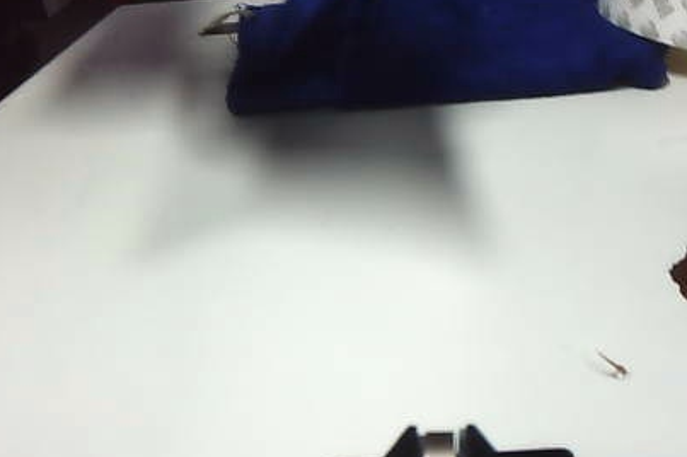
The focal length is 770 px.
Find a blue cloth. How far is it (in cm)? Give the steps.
Position in the image: (387, 36)
Edge pixels: (239, 44), (609, 23)
Apparent span = √((609 - 239)² + (44 - 23)²) = 371 px
Physical span ≈ 19.5 cm
Distance from the camera = focal length · physical span / apparent span = 770 · 19.5 / 371 = 40.5 cm
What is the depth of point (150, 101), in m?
0.388
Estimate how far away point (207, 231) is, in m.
0.278
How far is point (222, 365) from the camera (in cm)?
21.7
